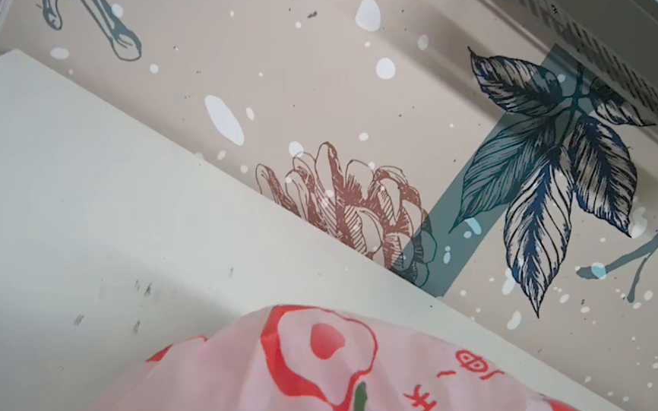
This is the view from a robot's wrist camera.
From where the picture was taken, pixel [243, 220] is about 57.8 cm away.
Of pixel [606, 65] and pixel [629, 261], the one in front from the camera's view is pixel [606, 65].
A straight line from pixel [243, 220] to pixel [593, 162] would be 44.1 cm long.
